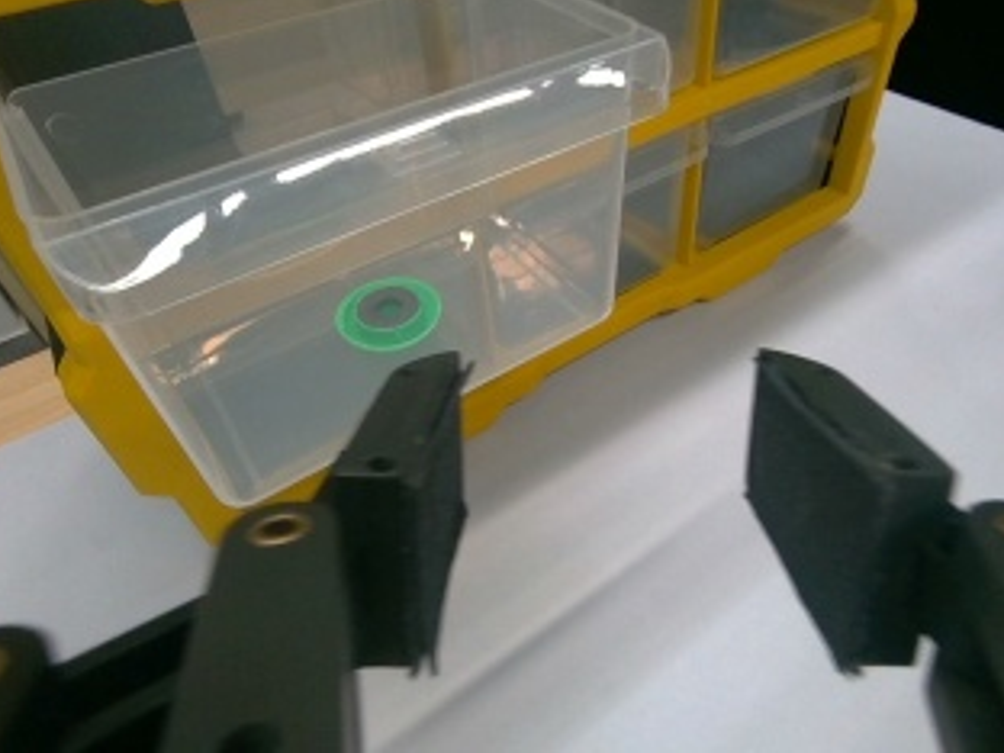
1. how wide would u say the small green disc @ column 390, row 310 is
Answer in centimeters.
2.4 centimeters, roughly.
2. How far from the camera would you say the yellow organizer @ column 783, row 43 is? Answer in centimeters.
Maybe 31.5 centimeters.
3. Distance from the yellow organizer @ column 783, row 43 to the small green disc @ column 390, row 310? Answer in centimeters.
I'd say 25.4 centimeters.
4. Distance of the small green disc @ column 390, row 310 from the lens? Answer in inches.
The camera is 6.1 inches from the small green disc @ column 390, row 310.
